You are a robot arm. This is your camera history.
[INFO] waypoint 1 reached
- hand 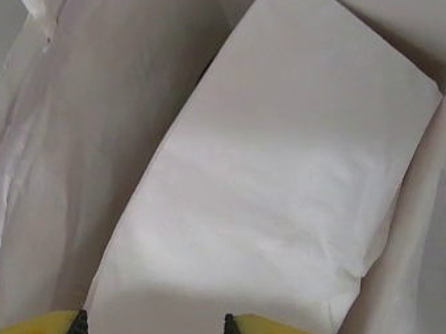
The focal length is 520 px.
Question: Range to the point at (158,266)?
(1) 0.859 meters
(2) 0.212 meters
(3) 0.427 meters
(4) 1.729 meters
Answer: (2)

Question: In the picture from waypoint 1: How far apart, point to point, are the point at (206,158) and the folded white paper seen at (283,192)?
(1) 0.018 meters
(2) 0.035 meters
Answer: (2)

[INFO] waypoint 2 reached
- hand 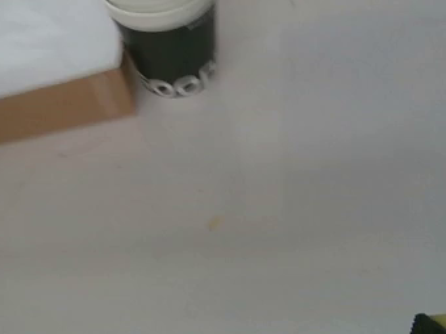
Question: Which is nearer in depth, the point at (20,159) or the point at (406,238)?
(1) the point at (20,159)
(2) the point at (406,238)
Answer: (2)

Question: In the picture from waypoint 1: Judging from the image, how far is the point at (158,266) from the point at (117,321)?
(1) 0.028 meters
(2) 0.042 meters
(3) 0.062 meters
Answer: (1)

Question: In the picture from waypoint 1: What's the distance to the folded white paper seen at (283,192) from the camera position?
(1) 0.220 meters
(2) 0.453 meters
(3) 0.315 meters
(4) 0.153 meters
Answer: (1)

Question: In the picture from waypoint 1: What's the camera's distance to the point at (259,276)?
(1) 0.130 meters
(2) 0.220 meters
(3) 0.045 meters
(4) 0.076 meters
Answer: (2)

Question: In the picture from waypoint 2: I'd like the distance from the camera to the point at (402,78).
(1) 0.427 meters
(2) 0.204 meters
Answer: (1)

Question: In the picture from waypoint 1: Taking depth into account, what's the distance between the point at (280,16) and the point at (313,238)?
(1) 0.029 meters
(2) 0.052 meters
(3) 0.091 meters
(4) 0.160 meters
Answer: (3)

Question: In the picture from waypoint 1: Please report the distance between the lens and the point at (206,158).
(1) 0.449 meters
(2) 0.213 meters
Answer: (2)

